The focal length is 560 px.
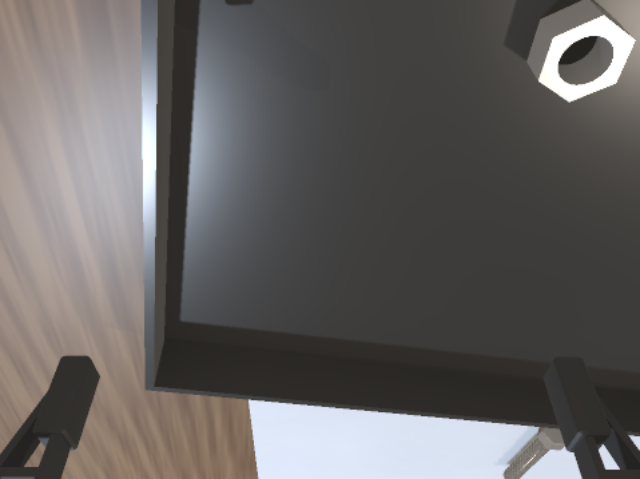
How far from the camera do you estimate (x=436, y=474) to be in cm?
33.2

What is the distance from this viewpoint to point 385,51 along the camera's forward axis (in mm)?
139

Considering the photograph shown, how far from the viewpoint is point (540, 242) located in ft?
0.62

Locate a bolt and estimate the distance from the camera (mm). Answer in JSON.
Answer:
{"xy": [535, 452], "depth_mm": 293}

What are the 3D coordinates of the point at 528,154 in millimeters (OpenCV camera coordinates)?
(61, -25, 162)

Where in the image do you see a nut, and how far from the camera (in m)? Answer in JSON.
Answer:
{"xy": [591, 66], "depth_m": 0.137}

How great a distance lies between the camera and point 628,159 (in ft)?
0.54

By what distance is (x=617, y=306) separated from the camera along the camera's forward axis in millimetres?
214

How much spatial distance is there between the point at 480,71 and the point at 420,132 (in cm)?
2.3

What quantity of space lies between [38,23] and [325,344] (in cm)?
15.4

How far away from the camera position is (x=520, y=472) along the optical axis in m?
0.31

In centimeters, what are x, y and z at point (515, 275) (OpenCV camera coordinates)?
(7.0, 1.3, 20.1)

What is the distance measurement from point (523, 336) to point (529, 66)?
0.13 meters

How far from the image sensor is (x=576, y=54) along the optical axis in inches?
5.51

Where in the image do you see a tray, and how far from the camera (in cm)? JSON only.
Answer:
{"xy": [437, 159], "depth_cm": 16.3}

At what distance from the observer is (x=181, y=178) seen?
0.548 feet
